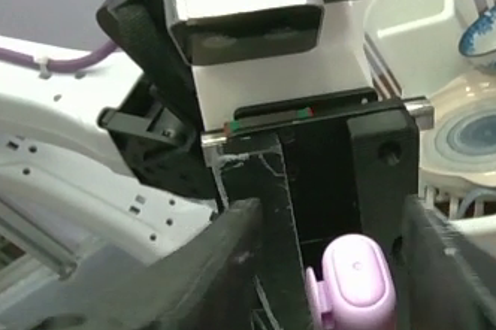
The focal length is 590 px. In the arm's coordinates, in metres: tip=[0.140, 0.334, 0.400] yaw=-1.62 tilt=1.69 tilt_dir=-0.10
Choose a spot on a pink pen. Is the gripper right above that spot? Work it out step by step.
Pink pen: at (354, 296)
Going straight down, the gripper lands: below the image
Gap right in the image: about 0.010 m
Gap up in the image: about -0.032 m (measured parallel to the ground, though from here the point appears above the landing spot)
Image right, in the arm's axes = (cos(yaw), sin(yaw)) = (cos(-1.62), sin(-1.62)) = (-0.049, -0.999)
Image up, in the arm's axes = (-sin(yaw), cos(yaw)) = (0.999, -0.049)
Move = gap right * image right + gap up * image up = 0.010 * (-0.049, -0.999) + (-0.032) * (0.999, -0.049) = (-0.032, -0.008) m
New position = tip + move = (0.140, 0.334) + (-0.032, -0.008) = (0.108, 0.326) m
Distance to move = sqrt((-0.032)^2 + (-0.008)^2) = 0.033 m
Lined up (within 0.02 m)? 0.033 >= 0.02, so no
